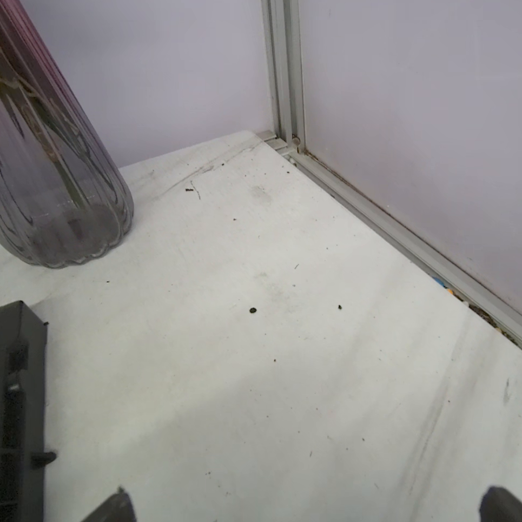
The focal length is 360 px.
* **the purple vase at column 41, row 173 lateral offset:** 18.5cm to the left
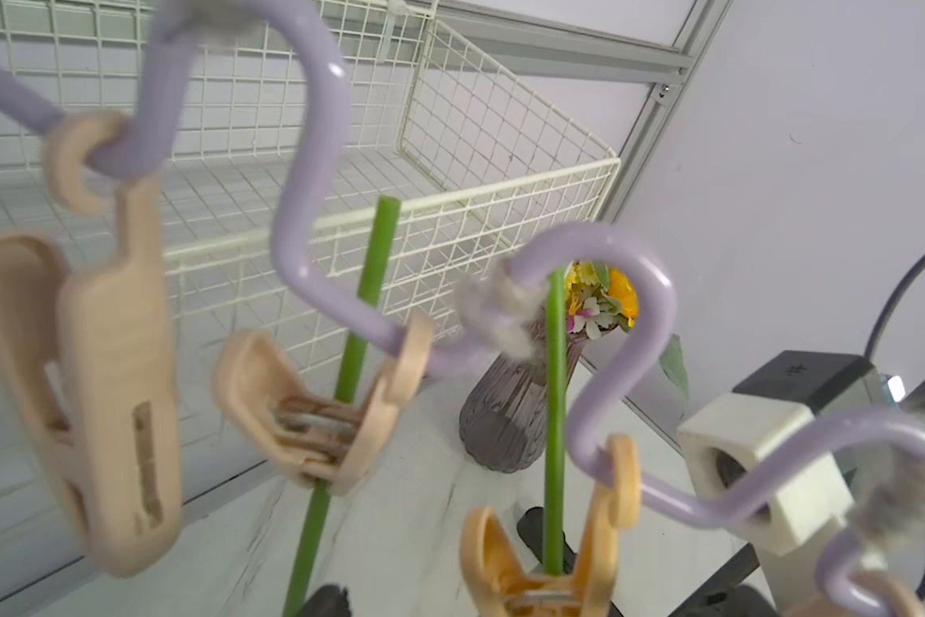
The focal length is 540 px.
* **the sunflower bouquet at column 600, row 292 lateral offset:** 4.8cm to the right
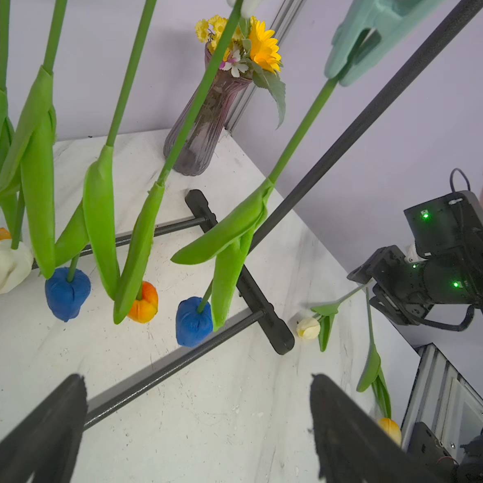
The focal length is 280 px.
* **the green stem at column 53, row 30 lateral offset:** 7.6cm to the left
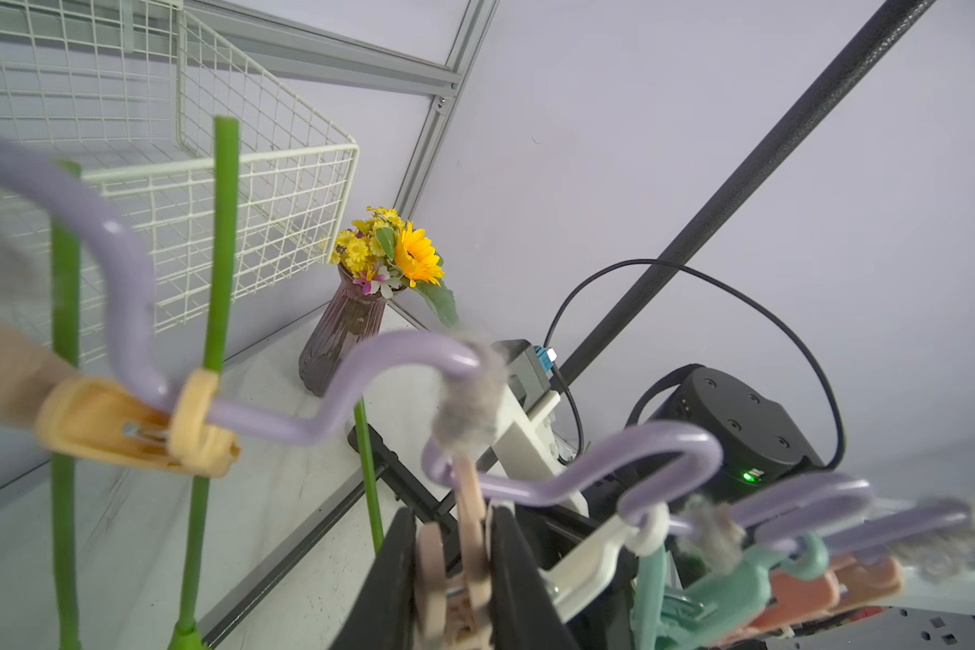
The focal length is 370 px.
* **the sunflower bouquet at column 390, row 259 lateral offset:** 7.0cm to the left
